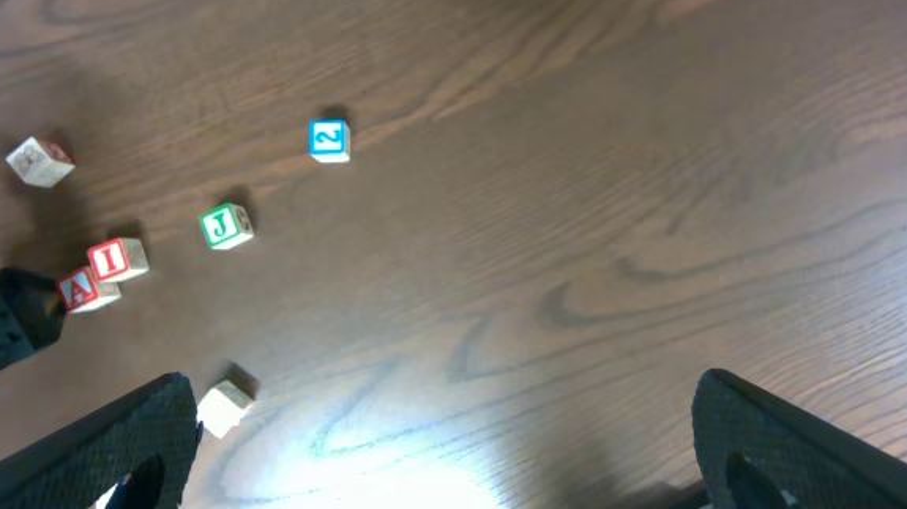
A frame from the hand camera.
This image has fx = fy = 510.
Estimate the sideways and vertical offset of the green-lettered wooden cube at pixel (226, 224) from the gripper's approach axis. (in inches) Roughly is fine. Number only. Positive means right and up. -7, -4
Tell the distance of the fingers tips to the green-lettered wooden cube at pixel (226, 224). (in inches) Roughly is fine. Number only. 15
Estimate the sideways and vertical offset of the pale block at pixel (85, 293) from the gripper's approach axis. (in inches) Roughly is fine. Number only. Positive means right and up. -12, -6
